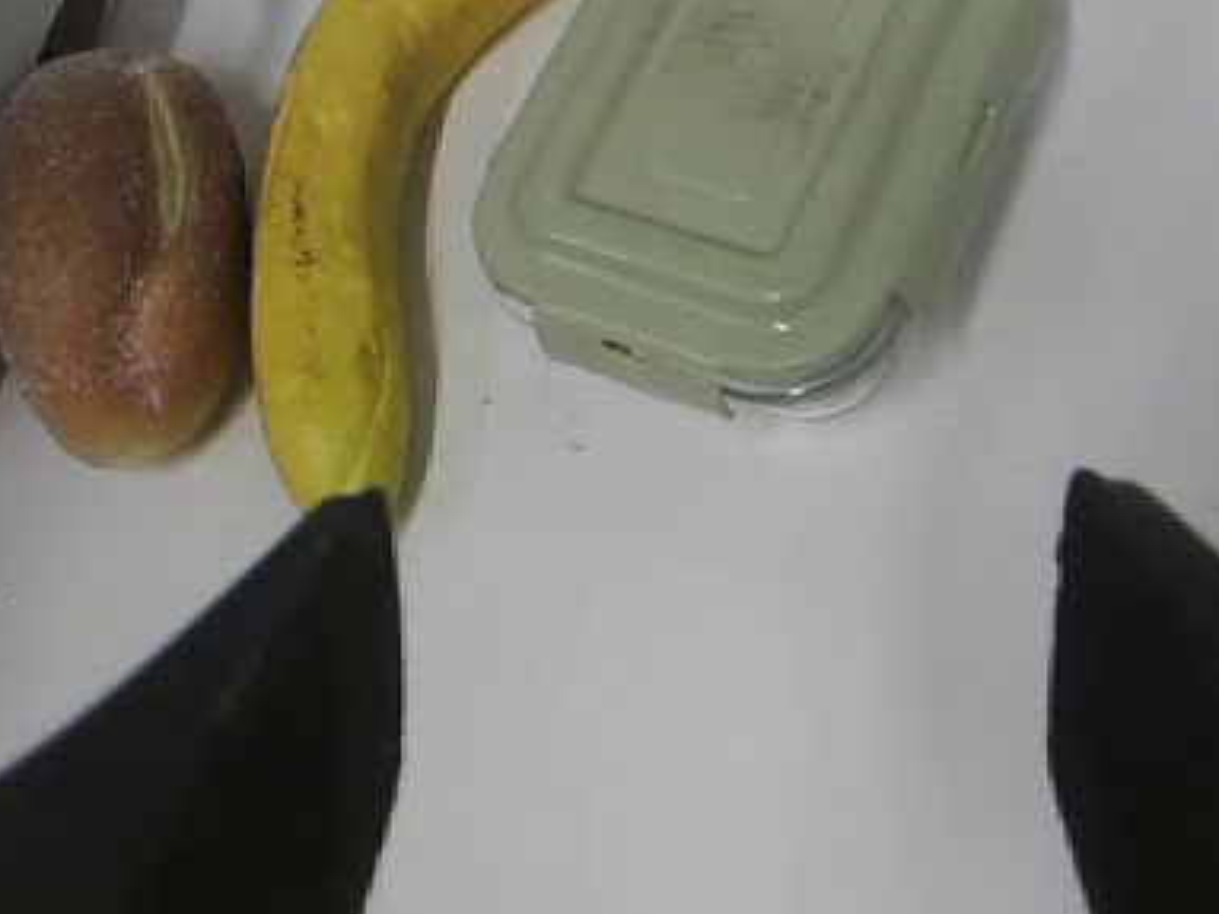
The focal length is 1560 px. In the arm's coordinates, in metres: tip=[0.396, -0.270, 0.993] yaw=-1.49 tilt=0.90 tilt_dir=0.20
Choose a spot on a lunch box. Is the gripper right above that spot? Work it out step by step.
Lunch box: pixel (762, 125)
Going straight down, the gripper lands at: (864, 880)
Offset right in the picture ≈ -0.013 m
Offset up in the picture ≈ 0.151 m
Picture right, in the arm's axes = (cos(yaw), sin(yaw)) = (cos(-1.49), sin(-1.49)) = (0.081, -0.997)
Picture up, in the arm's axes = (-sin(yaw), cos(yaw)) = (0.997, 0.081)
Move = offset right × picture right + offset up × picture up = -0.013 × (0.081, -0.997) + 0.151 × (0.997, 0.081) = (0.149, 0.025) m
New position = tip + move = (0.396, -0.270) + (0.149, 0.025) = (0.545, -0.245) m
Distance to move = √(0.149² + 0.025²) = 0.151 m
Lined up (within 0.02 m)? 0.151 ≥ 0.02, so no
